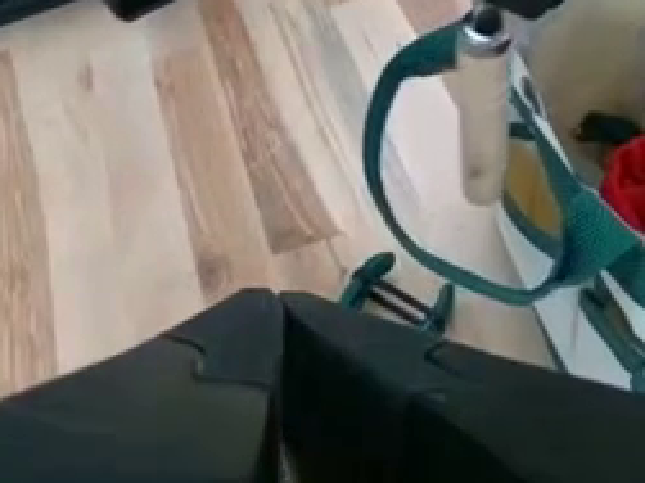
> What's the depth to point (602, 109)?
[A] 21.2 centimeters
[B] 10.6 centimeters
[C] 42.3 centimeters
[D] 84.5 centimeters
C
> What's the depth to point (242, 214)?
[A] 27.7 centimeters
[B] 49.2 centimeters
B
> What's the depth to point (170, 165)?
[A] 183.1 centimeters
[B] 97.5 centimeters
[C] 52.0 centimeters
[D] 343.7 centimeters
C
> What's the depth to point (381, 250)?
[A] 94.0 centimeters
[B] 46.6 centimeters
B
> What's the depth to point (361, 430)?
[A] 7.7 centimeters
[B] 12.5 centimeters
A
